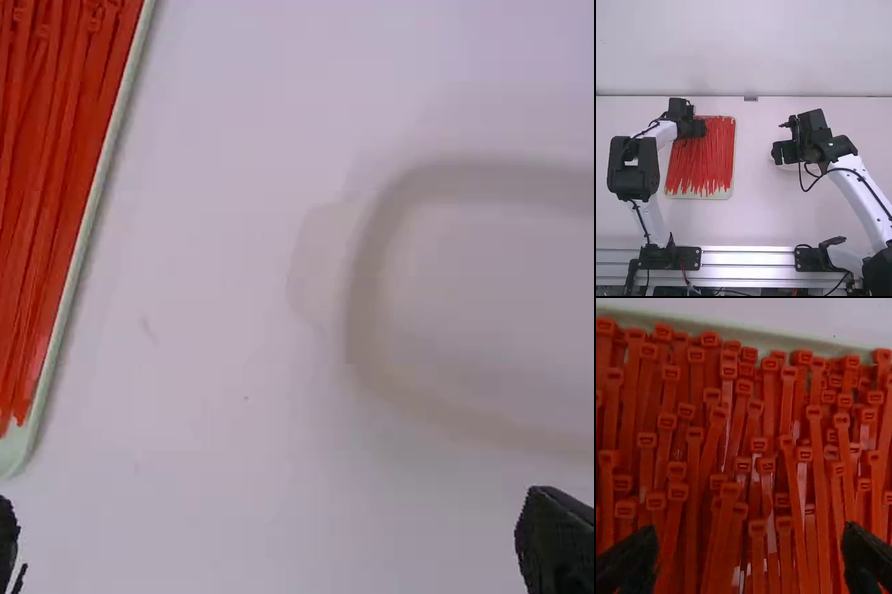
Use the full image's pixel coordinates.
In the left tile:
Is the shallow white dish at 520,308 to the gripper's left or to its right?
right

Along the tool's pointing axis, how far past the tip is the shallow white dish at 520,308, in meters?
0.182 meters

